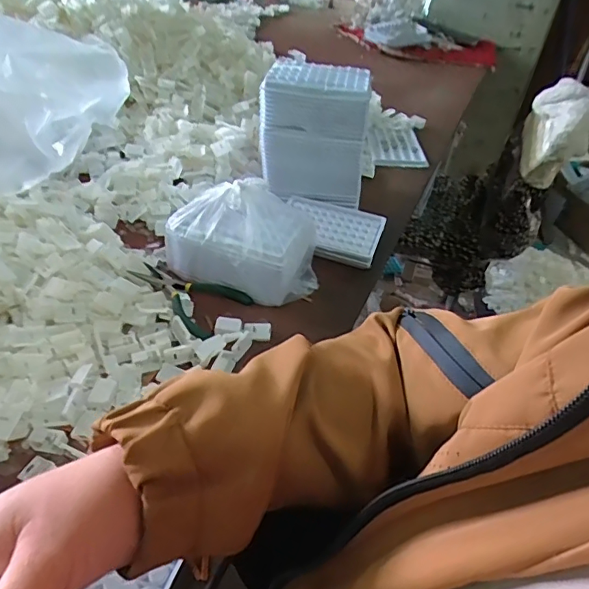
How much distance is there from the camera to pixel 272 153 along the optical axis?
644 millimetres

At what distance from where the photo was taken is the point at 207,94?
2.682 feet

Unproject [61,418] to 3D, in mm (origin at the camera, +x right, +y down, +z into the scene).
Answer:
(-189, 101, 406)

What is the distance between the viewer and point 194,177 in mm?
689

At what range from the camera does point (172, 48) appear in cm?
84.5

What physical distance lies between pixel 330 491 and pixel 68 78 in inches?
20.82

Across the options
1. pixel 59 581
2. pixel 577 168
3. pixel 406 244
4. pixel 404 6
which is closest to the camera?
pixel 59 581

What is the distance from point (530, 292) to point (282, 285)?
3.607ft

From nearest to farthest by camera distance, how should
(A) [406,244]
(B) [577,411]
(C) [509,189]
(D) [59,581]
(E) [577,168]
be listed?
1. (B) [577,411]
2. (D) [59,581]
3. (C) [509,189]
4. (A) [406,244]
5. (E) [577,168]

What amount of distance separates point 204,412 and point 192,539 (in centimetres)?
6.0

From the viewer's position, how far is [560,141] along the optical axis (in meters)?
1.00

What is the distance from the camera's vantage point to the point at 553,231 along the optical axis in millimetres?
2100

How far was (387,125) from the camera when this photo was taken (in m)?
0.90

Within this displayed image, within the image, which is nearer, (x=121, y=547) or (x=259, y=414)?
(x=121, y=547)

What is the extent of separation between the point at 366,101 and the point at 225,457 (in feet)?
1.55

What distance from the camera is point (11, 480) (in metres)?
0.38

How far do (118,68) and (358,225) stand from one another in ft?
1.22

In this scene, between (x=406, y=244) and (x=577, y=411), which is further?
(x=406, y=244)

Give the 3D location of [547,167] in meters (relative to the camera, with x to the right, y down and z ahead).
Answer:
(0.522, -0.262, 1.032)

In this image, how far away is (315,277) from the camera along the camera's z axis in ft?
1.89

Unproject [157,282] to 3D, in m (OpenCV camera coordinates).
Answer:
(-0.144, -0.013, 0.526)

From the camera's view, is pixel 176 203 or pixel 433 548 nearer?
pixel 433 548

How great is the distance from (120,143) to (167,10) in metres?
0.32
